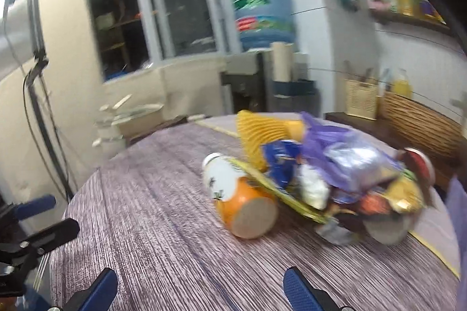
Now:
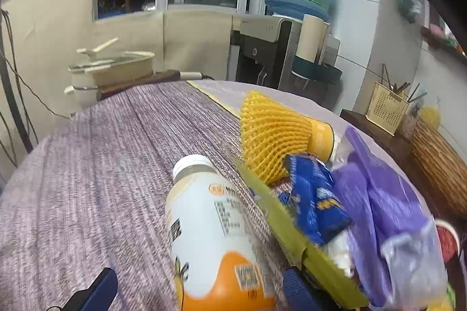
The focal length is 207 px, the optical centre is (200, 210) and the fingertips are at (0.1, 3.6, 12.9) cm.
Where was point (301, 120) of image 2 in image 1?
[277, 121]
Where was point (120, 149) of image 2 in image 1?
[162, 169]
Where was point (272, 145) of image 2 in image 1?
[259, 142]
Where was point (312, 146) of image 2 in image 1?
[289, 136]
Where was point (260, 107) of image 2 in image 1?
[246, 119]
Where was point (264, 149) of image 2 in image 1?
[255, 145]
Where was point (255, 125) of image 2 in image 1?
[246, 131]
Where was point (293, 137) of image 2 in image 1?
[273, 133]
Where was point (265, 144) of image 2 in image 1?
[255, 142]
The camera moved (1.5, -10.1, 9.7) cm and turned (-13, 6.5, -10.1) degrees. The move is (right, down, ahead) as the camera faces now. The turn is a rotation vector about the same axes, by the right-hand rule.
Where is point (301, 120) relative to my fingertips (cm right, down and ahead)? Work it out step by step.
Same point in image 1: (277, 121)
Lens distortion: significant, but it mostly cancels in the depth
Without the rotation = (277, 121) rotated by (13, -6.5, 10.1) degrees = (279, 79)
Parallax in y = 79 - 120 = -41 px
Pixels from centre = 79 - 210 = -131 px
Depth = (focal length * move down - pixels from centre * move ahead) / parallax = (207 * (-10.1) - (-131) * 9.7) / (-41) = (-2090.7 - (-1270.7)) / (-41) = -820 / (-41) = 20.0 cm
Right of the camera ~ 11.6 cm
Down from the camera ~ -10.4 cm
From the fingertips = (right, down, depth) - fingertips = (11.6, -10.4, 20.0) - (0.1, 3.6, 12.9) = (11.5, -14.0, 7.1) cm
If I closed now, would that point be between the fingertips? no
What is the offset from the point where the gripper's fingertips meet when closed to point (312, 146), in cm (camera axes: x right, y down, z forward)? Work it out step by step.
Same point in image 1: (289, 136)
Lens distortion: significant, but it mostly cancels in the depth
Without the rotation = (289, 136) rotated by (13, -6.5, 10.1) degrees = (286, 99)
Parallax in y = 99 - 146 = -47 px
Pixels from centre = 99 - 210 = -111 px
Depth = (focal length * move down - pixels from centre * move ahead) / parallax = (207 * (-10.1) - (-111) * 9.7) / (-47) = (-2090.7 - (-1076.7)) / (-47) = -1014 / (-47) = 21.6 cm
Right of the camera ~ 13.7 cm
Down from the camera ~ -7.8 cm
From the fingertips = (right, down, depth) - fingertips = (13.7, -7.8, 21.6) - (0.1, 3.6, 12.9) = (13.6, -11.4, 8.7) cm
If I closed now, would that point be between the fingertips? no
